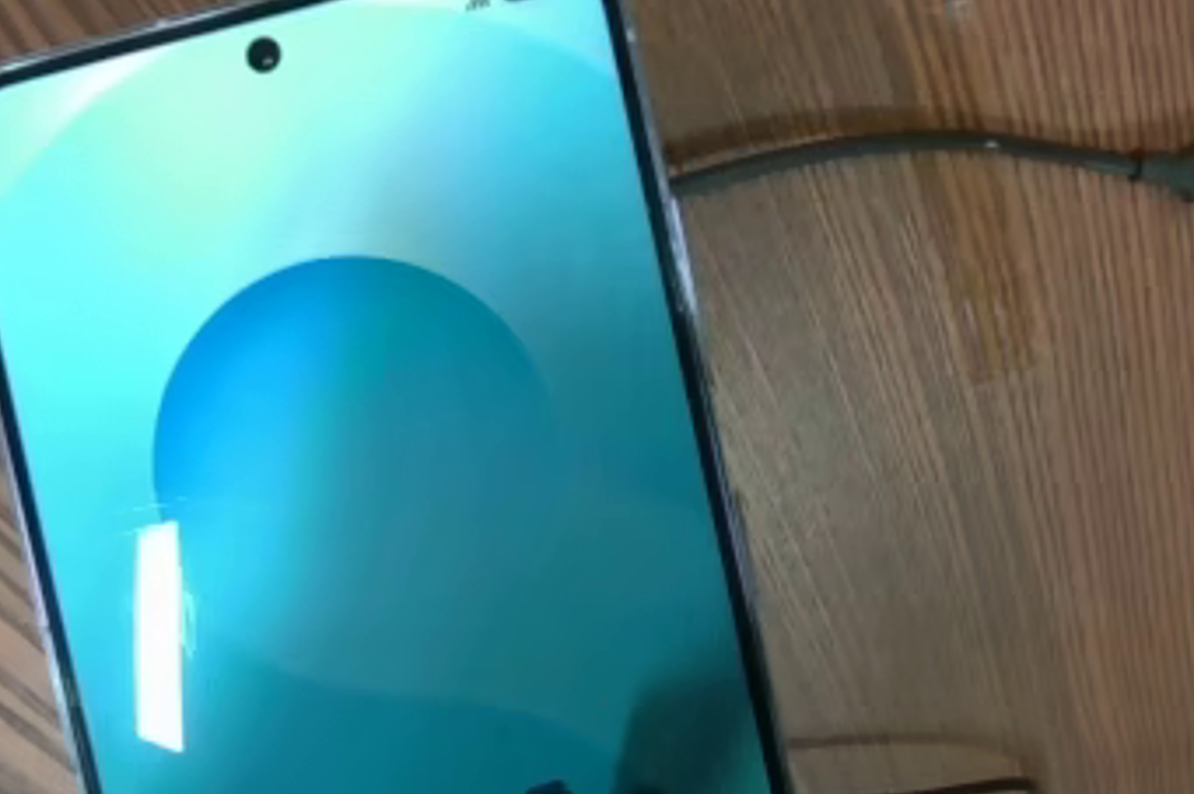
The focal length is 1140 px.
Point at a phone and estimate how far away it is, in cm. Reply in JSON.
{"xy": [309, 208], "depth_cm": 7.9}
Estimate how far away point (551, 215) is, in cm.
7.9
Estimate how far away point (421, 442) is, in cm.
8.1
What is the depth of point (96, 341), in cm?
8.2
